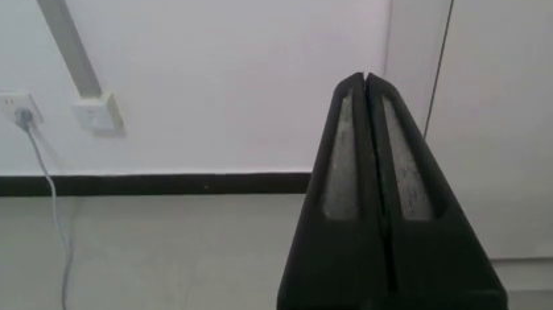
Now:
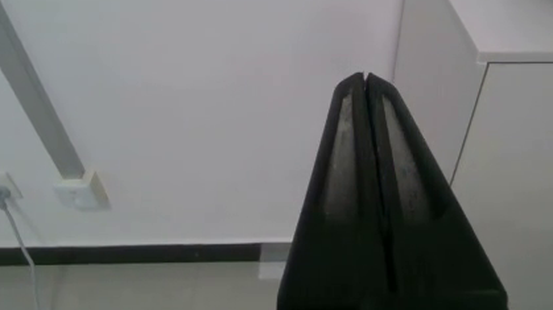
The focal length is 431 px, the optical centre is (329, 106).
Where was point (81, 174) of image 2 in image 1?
[98, 94]
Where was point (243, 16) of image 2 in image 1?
out of view
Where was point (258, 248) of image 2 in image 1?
[266, 179]
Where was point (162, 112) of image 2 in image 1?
[177, 27]
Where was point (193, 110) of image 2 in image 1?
[205, 24]
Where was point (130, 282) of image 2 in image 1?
[144, 212]
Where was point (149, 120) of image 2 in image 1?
[165, 36]
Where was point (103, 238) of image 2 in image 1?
[119, 167]
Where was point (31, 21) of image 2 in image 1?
out of view
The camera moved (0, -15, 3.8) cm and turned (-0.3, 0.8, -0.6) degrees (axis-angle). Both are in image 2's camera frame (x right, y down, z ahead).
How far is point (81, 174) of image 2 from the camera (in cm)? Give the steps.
Match in image 1: (98, 94)
Lens distortion: small
Corrected for the turn = (98, 94) rotated by (0.3, -0.8, 0.6) degrees = (90, 89)
Shift in y = 89 − 174 = -85 px
Pixels from centre = 89 − 106 = -17 px
Depth = (focal length × move down − pixels from centre × move ahead) / shift = (431 × (-15) − (-17) × 3.8) / (-85) = (-6465 − (-64.6)) / (-85) = -6400.4 / (-85) = 75.3 cm
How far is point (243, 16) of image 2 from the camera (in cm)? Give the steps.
Match in image 1: out of view, so can't triangulate
Depth ≈ 58.8 cm
